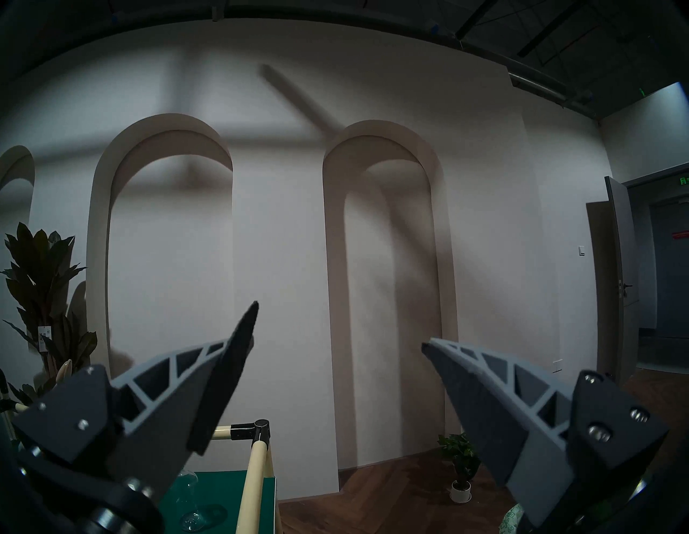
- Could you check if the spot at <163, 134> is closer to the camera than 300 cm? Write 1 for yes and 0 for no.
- 1
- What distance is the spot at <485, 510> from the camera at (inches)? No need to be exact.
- 41 in.
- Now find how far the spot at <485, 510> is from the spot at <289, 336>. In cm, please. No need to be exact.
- That's roughly 137 cm.
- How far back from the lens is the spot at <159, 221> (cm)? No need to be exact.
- Its depth is about 145 cm.
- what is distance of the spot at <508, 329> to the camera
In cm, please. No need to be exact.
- Maybe 165 cm.
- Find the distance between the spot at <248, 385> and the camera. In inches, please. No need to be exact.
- About 52 in from the camera.
